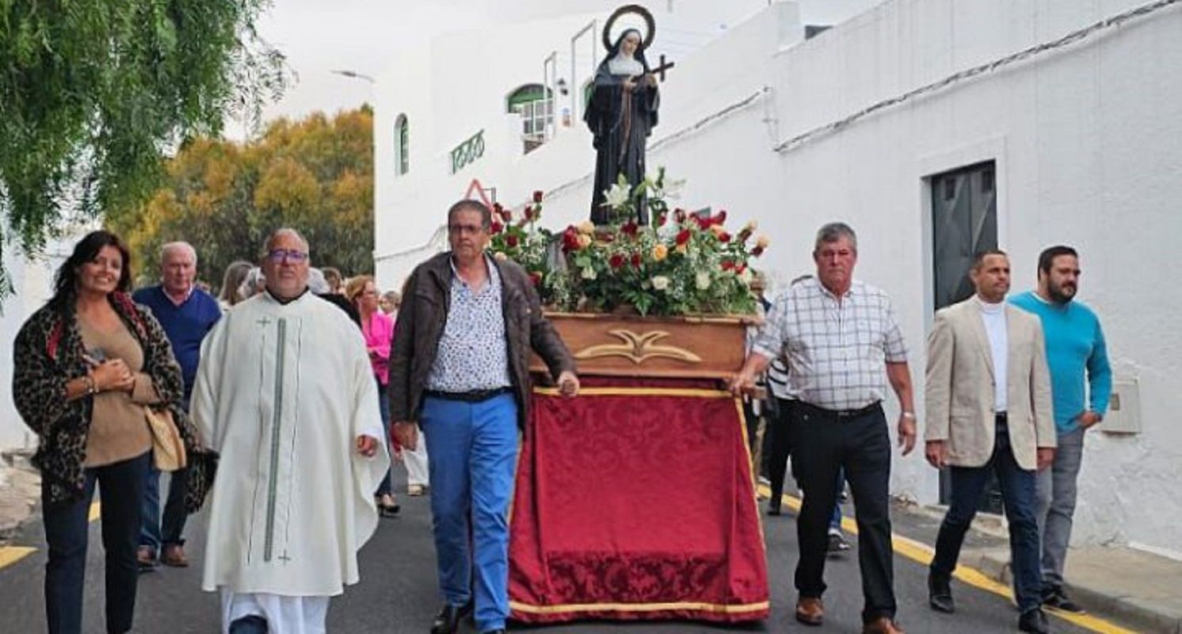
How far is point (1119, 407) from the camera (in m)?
8.789
